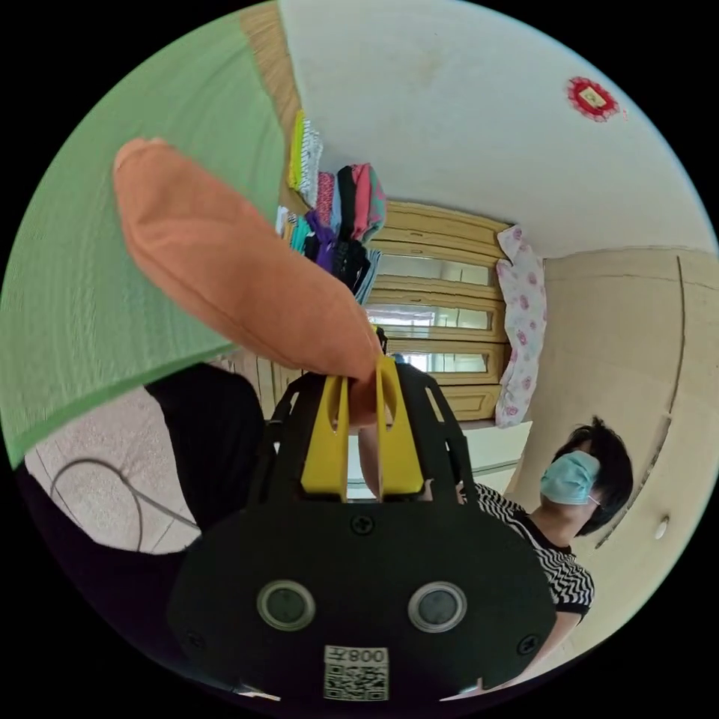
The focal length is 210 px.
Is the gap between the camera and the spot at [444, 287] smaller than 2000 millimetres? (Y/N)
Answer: Y
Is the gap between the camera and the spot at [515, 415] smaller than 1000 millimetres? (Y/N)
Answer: N
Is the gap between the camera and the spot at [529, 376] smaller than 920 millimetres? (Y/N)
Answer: N
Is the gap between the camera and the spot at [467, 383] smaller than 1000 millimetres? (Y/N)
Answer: N
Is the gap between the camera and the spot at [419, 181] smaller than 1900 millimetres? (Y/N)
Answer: Y
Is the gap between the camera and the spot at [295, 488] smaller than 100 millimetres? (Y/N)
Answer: Y
